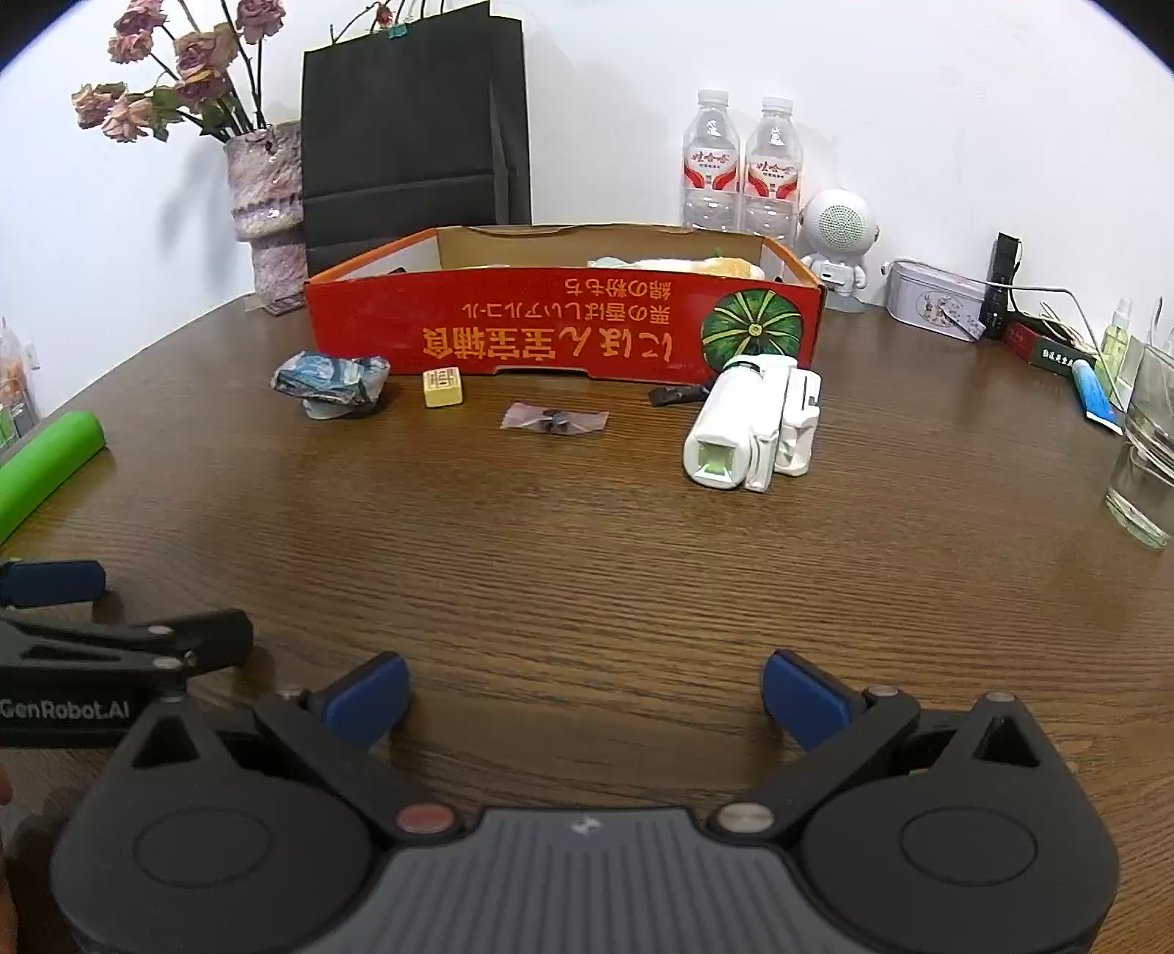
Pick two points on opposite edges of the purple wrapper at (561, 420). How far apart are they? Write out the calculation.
True span ≈ 5.5 cm
Endpoints: (503, 415), (605, 424)
Apparent span = √((605 − 503)² + (424 − 415)²) = 102 px
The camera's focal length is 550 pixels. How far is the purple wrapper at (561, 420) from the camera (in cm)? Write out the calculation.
Distance = focal length × true span / apparent span = 550 × 5.5 / 102 = 29.7 cm
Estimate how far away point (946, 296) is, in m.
0.454
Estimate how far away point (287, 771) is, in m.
0.069
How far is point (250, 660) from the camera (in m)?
0.154
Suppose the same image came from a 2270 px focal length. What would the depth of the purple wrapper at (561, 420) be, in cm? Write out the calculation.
Distance = focal length × true span / apparent span = 2270 × 5.5 / 102 = 122.4 cm
